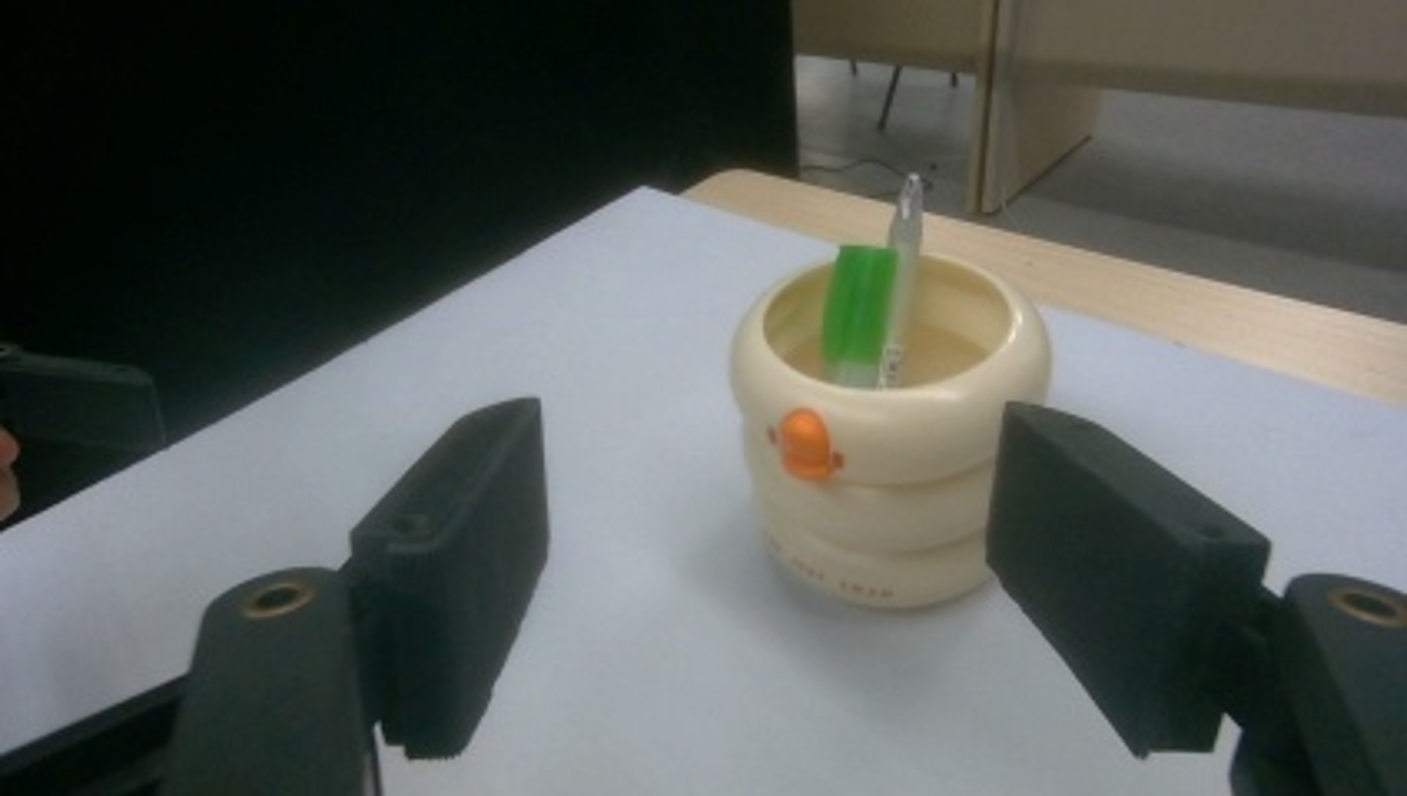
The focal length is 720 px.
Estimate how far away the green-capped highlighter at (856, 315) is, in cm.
24.0
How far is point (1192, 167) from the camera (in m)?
1.776
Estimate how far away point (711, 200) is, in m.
0.593
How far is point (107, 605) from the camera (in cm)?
32.8
